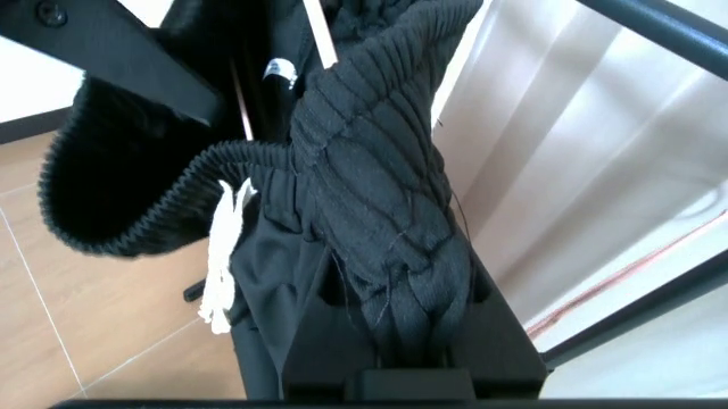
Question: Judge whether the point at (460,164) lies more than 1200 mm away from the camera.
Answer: No

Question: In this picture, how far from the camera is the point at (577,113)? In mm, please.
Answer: 550

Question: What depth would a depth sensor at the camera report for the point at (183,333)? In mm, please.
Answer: 1167

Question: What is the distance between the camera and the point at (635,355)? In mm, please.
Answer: 657

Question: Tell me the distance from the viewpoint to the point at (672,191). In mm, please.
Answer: 496

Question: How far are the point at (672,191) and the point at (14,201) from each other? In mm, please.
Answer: 1874

